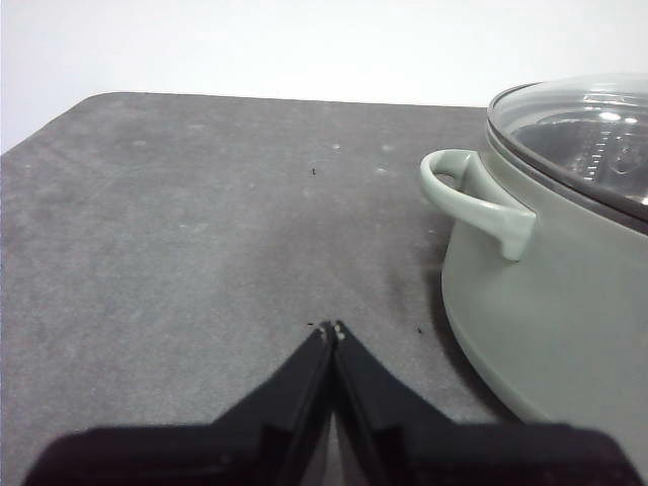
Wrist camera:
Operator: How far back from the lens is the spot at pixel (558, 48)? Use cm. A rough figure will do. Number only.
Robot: 71
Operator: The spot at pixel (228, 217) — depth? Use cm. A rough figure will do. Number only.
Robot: 42
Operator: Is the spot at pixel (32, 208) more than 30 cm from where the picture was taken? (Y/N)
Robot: Y
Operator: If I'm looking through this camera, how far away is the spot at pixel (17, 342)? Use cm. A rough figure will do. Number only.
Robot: 28
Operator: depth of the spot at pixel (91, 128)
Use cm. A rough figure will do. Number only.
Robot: 59
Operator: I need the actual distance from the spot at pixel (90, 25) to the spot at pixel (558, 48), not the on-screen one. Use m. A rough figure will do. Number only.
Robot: 0.70
